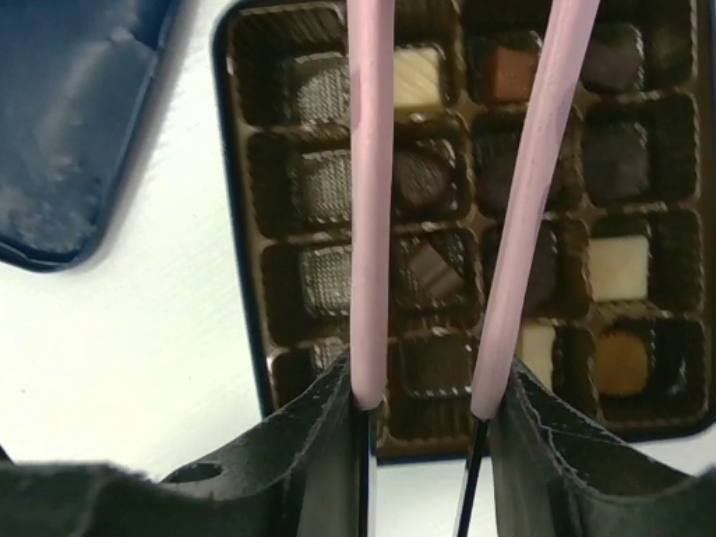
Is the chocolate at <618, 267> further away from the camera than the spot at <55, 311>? nope
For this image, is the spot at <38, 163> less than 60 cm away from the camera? yep
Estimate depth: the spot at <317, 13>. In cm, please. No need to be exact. Close to 23 cm.
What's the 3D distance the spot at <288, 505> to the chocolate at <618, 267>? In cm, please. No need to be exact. About 22 cm, straight-line.
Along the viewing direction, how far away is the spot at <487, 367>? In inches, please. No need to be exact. Its depth is about 4 in.
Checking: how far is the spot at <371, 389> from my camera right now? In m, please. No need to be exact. I'd say 0.11 m.
